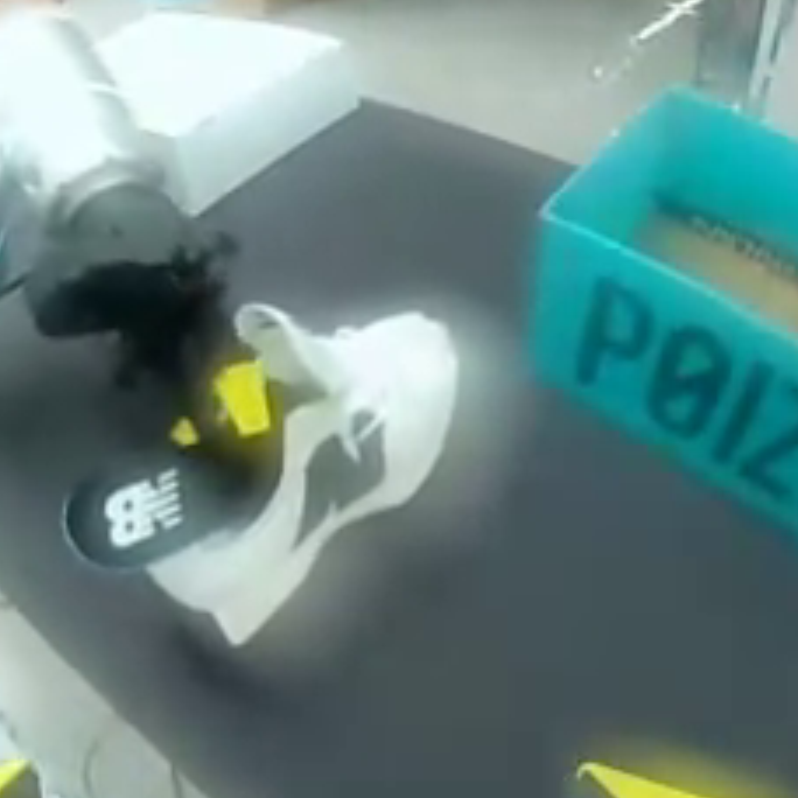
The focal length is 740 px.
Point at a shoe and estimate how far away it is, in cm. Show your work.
Pixel: (376, 386)
Edges: (250, 639), (359, 329)
Span in pixels = √((359 − 250)² + (639 − 329)²) = 329 px
Physical span ≈ 22.6 cm
Distance = focal length × physical span ÷ span in pixels = 740 × 22.6 ÷ 329 = 50.8 cm
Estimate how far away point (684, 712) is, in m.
0.418
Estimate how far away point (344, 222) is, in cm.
70.4
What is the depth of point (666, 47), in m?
2.452
